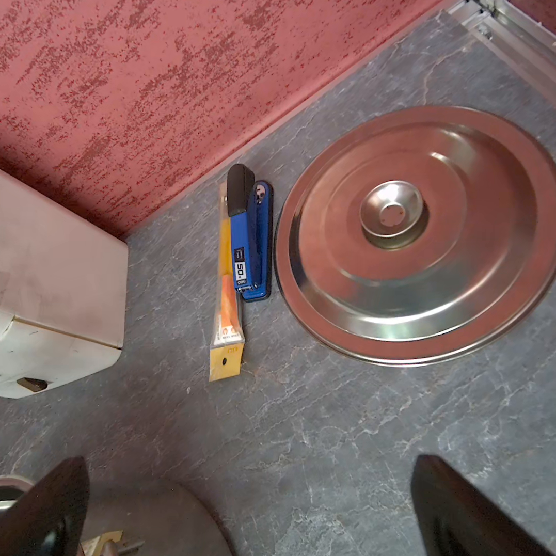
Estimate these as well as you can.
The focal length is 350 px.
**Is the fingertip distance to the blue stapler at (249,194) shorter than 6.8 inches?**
No

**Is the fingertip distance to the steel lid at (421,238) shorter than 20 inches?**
Yes

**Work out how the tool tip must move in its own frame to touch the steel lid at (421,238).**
Right: 6.2 inches / down: 0.9 inches / forward: 9.4 inches

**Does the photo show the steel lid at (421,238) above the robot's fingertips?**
Yes

